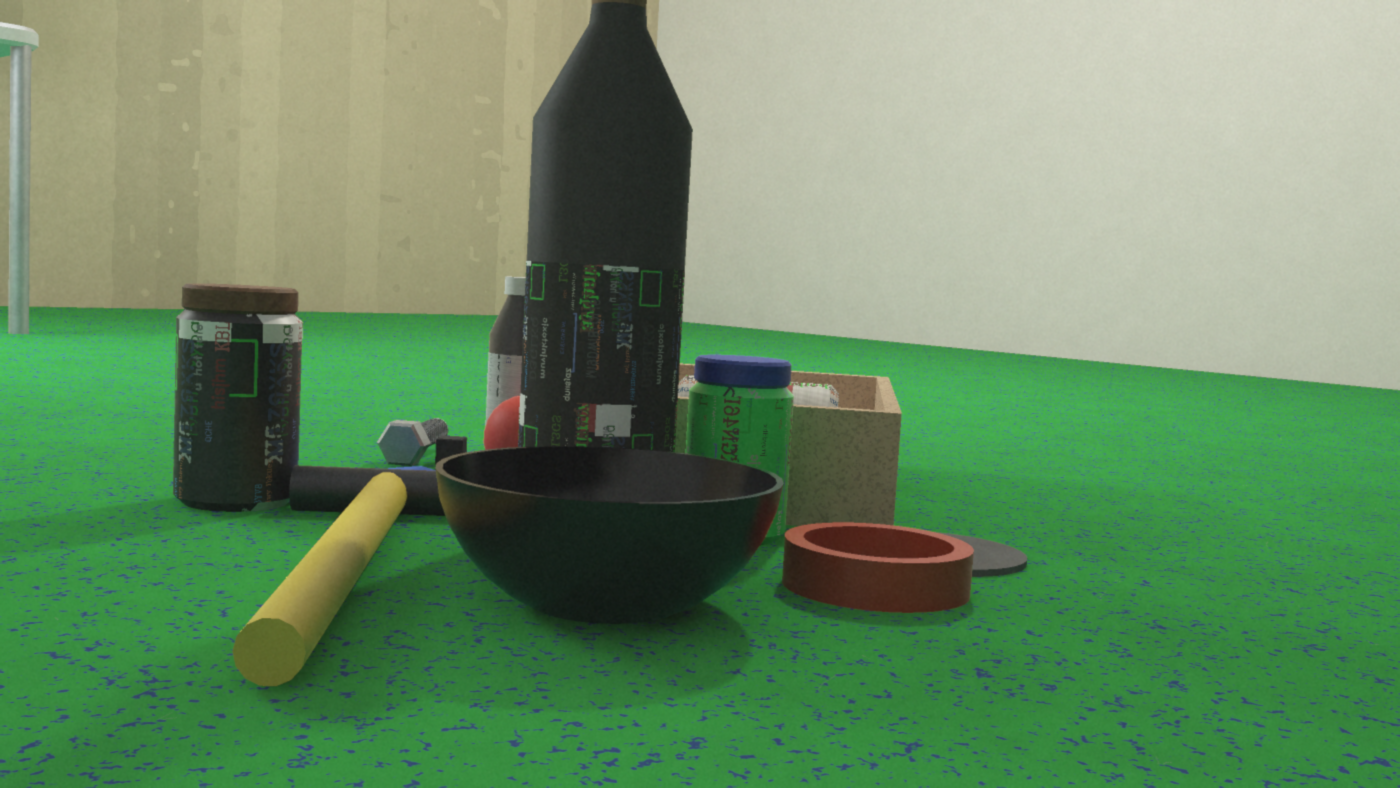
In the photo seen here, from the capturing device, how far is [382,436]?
95.3 cm

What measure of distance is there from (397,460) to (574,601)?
0.447 meters

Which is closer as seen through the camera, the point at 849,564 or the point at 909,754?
the point at 909,754

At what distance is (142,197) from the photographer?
2.878m

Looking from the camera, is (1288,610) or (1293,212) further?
(1293,212)

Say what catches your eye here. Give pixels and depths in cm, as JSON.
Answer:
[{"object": "block", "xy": [449, 446], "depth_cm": 96.3}, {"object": "bowl", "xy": [606, 538], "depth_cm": 51.9}]

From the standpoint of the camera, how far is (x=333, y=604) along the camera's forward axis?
515 mm

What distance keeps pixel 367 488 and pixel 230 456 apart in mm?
91

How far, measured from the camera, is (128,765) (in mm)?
383

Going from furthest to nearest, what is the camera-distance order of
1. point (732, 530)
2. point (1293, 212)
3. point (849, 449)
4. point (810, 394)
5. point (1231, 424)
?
point (1293, 212) > point (1231, 424) > point (810, 394) > point (849, 449) > point (732, 530)

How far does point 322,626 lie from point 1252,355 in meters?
2.647

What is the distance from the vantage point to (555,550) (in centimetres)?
52.3

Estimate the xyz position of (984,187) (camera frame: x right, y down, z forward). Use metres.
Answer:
(0.704, -0.511, 3.206)

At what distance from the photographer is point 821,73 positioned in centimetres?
354.0

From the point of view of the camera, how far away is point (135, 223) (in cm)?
287.3

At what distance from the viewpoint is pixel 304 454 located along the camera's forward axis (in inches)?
38.57

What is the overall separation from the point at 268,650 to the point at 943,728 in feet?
0.783

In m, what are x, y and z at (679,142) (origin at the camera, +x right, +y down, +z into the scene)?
(-0.011, -0.134, 0.691)
